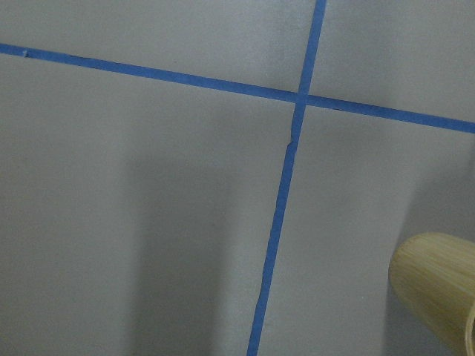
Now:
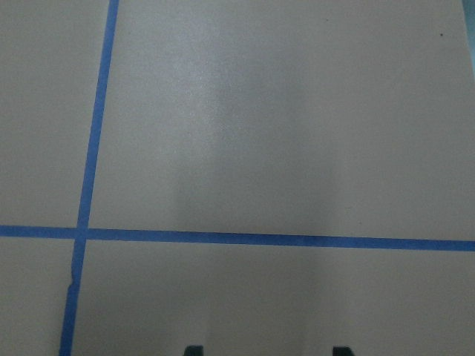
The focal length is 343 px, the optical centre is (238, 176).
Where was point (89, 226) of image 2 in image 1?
[308, 94]
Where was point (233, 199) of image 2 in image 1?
[454, 85]
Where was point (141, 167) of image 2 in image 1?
[365, 40]
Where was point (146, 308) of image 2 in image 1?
[356, 174]
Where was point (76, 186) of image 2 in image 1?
[301, 52]
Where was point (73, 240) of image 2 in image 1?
[294, 104]
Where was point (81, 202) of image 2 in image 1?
[304, 69]
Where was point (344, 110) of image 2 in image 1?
out of view
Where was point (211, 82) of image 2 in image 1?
out of view
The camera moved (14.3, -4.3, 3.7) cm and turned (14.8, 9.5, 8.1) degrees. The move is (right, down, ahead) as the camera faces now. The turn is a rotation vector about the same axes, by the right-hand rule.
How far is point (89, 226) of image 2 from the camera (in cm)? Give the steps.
In image 1: (308, 94)
Lens distortion: small
With the camera's turn undone = (308, 94) rotated by (-14.8, -9.5, -8.1) degrees = (243, 180)
Disparity in x = 243 - 89 = 154 px
Pixels from centre = 243 - 238 = 5 px
Depth = (focal length * move right - pixels from centre * move ahead) / disparity = (343 * 14.3 - 5 * 3.7) / 154 = (4904.9 - 18.5) / 154 = 4886.4 / 154 = 31.7 cm
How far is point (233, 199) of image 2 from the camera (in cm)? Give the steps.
In image 1: (454, 85)
Lens distortion: small
With the camera's turn undone = (454, 85) rotated by (-14.8, -9.5, -8.1) degrees = (368, 157)
Disparity in x = 368 - 233 = 135 px
Pixels from centre = 368 - 238 = 130 px
Depth = (focal length * move right - pixels from centre * move ahead) / disparity = (343 * 14.3 - 130 * 3.7) / 135 = (4904.9 - 481) / 135 = 4423.9 / 135 = 32.8 cm
